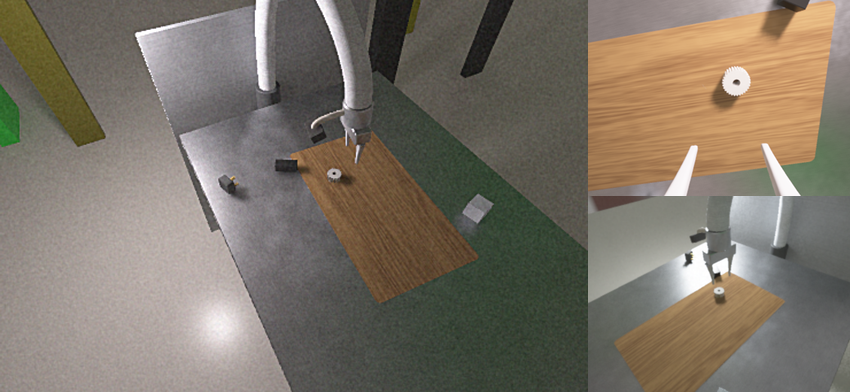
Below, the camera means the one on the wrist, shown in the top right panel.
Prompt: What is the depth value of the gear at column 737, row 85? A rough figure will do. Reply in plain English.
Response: The gear at column 737, row 85 sits 0.19m from the camera.

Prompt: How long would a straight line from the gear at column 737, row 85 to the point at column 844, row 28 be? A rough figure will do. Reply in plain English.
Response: Taking depth into account, the gear at column 737, row 85 and the point at column 844, row 28 are 0.17m apart.

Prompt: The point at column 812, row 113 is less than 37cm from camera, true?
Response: Yes.

